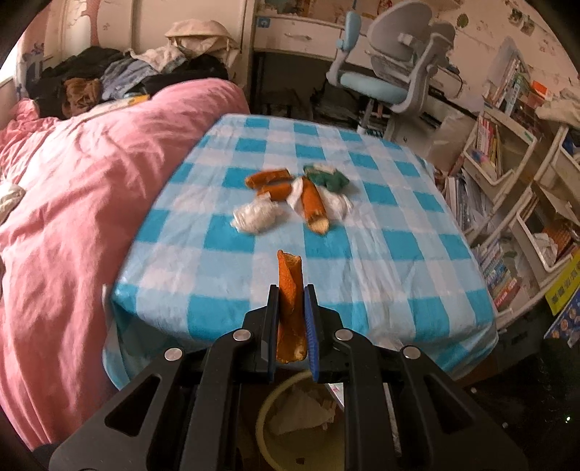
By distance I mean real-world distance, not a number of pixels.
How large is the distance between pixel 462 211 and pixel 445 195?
0.372 feet

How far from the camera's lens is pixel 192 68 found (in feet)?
2.124

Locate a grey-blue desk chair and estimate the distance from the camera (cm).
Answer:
(392, 80), 63.6 cm

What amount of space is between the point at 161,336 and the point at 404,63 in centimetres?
102.5

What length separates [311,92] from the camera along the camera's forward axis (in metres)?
1.349

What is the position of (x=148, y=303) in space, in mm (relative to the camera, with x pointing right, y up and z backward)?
(-130, -63, -171)

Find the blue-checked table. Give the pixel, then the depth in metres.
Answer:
(363, 275), 0.231 metres

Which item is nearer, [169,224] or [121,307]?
[121,307]

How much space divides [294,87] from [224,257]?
1552 millimetres

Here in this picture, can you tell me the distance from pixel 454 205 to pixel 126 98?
1.351 metres

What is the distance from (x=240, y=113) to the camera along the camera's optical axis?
572 millimetres

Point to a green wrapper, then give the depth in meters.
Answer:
(326, 178), 0.313 meters

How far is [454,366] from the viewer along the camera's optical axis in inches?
8.77

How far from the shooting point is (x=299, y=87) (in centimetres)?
132.7

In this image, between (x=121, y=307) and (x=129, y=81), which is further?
(x=129, y=81)

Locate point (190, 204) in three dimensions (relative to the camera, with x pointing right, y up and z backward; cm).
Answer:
(-12.5, 3.9, -26.4)

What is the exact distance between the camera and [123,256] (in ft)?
0.644

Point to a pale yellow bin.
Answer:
[268,420]

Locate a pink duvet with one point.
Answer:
(73,199)

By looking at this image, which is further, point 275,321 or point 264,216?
point 264,216

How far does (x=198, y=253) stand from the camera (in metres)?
0.218

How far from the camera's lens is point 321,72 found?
1.233 metres
